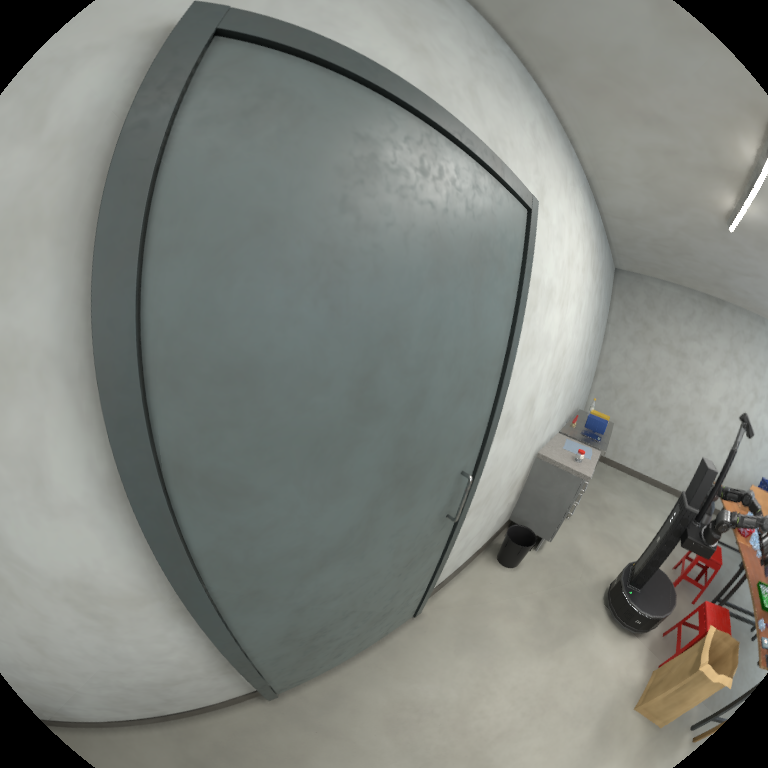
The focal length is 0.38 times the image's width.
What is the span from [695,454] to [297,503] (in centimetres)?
483.2

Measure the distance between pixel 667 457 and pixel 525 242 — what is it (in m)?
4.249

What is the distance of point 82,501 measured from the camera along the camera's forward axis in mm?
239

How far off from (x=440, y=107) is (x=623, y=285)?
4206 millimetres

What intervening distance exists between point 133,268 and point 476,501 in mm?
1459

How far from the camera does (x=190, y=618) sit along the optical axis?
41.1cm

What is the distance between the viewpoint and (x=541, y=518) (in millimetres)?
1834

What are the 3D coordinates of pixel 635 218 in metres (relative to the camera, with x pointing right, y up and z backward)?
(2.059, 1.355, -1.450)

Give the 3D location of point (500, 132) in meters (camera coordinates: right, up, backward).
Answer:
(0.348, 0.751, -0.584)

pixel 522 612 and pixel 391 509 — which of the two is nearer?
pixel 391 509

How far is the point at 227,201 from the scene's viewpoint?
0.856 ft

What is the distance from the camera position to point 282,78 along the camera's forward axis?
21.6cm

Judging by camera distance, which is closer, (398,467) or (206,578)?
(206,578)

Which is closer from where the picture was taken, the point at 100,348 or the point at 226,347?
the point at 100,348

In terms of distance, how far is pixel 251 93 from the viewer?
0.206 metres

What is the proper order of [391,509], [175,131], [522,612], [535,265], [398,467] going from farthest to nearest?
[522,612] → [535,265] → [391,509] → [398,467] → [175,131]

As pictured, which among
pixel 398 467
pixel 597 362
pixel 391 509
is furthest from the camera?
pixel 597 362

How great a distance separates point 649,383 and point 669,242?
212.0 centimetres

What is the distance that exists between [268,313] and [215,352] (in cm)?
8.6

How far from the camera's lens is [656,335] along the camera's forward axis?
2650mm

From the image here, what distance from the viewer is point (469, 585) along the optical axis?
1564mm

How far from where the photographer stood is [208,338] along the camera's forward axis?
306mm

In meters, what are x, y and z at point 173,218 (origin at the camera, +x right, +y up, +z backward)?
(-0.236, 0.186, -0.227)
